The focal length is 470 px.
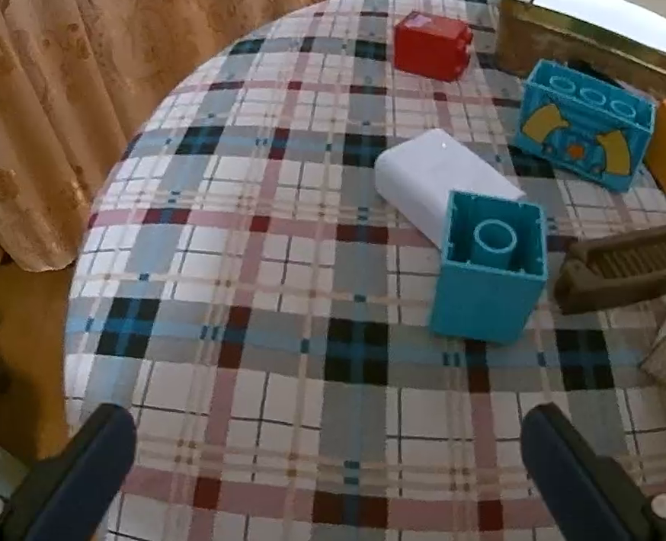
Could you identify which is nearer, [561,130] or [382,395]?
[382,395]

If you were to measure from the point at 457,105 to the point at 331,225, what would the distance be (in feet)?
0.383

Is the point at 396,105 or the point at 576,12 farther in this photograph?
the point at 576,12

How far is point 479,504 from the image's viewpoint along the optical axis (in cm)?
11.9

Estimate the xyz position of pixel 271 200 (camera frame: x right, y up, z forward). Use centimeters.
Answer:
(-2.6, 3.0, 19.8)

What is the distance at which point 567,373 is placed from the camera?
0.146 meters

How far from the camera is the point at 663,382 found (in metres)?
0.137

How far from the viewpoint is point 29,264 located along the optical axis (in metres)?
0.888

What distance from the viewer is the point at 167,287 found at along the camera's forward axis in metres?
0.168

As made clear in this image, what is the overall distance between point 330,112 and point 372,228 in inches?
3.33

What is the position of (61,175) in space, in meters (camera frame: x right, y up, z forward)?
(-0.529, 0.187, 0.785)

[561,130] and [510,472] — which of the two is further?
[561,130]

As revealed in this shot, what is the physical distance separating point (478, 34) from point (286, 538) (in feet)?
1.090

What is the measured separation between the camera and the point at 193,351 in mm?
151

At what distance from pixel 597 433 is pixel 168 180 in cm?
20.5

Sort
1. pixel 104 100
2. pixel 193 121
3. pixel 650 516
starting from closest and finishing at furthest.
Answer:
pixel 650 516 < pixel 193 121 < pixel 104 100

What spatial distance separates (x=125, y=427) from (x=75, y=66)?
65.5cm

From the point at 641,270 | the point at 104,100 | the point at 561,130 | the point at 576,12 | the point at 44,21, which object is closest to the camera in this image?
the point at 641,270

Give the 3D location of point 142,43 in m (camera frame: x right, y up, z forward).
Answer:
(-0.248, 0.298, 0.523)

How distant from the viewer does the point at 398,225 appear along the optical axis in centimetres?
19.0

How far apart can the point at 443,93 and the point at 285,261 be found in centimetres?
15.0

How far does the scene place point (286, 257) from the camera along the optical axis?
17.9cm

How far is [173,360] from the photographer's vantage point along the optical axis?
0.149 m
